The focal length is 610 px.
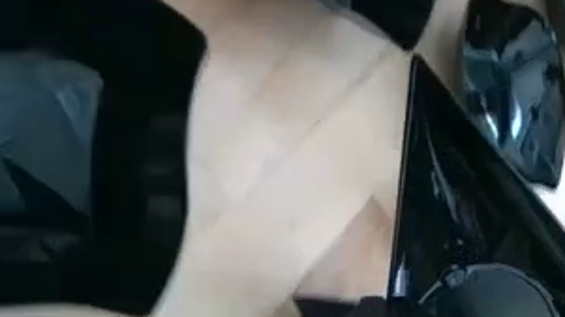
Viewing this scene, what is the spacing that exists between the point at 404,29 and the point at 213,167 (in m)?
0.09

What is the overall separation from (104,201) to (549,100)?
0.22 metres

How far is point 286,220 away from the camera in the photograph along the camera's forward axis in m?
0.24

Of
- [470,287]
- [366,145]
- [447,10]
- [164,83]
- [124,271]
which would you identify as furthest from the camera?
[447,10]

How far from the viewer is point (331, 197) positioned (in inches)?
9.82

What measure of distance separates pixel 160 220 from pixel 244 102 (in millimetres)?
70

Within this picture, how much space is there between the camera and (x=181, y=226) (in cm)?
17.6

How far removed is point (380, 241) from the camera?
0.26 metres

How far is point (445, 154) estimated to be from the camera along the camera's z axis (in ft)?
0.36

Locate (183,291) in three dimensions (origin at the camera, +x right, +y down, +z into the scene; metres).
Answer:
(-0.034, 0.046, 0.211)

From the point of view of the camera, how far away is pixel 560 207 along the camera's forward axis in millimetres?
346

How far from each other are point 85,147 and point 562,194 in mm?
278

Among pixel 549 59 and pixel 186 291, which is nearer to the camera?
pixel 186 291

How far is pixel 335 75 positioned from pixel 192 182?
7.8 centimetres

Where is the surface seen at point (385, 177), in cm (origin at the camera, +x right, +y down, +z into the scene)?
(4.6, 0.9, 26.8)

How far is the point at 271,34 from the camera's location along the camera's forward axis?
0.24m

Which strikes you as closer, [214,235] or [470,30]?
[214,235]

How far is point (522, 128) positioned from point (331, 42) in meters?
0.11

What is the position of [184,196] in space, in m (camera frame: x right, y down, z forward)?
(-0.028, 0.011, 0.181)

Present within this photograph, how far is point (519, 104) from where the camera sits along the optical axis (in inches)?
11.30

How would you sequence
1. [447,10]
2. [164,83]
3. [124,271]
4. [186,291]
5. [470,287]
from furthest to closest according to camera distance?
[447,10], [186,291], [164,83], [124,271], [470,287]

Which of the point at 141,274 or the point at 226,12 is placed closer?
the point at 141,274

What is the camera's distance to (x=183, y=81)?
191mm
